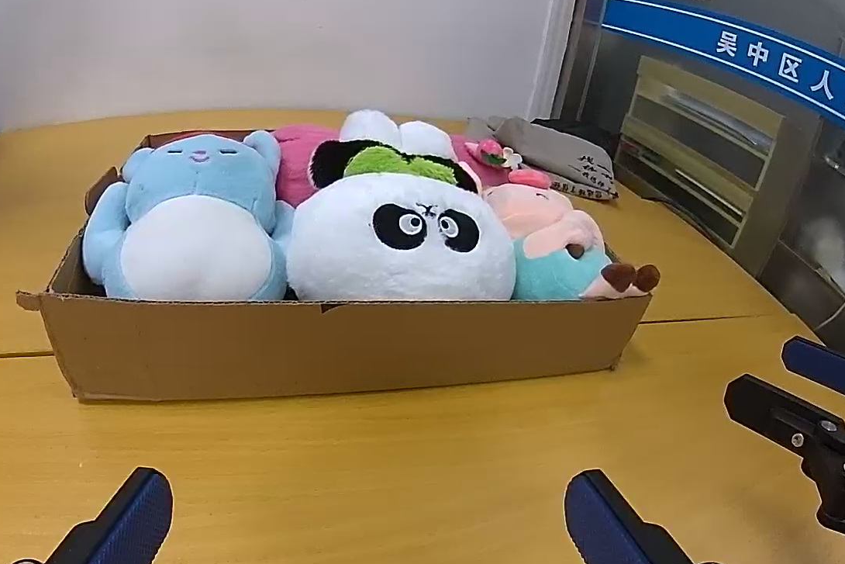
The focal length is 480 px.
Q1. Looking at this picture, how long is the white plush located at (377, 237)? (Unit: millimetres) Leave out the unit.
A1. 158

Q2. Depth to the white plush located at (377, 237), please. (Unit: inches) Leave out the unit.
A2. 12.0

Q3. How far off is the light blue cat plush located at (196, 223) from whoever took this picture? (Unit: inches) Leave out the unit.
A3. 11.7

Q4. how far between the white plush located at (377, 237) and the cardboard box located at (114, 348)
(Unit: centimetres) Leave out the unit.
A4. 18.2

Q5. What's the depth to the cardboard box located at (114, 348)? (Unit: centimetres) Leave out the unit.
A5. 26.6

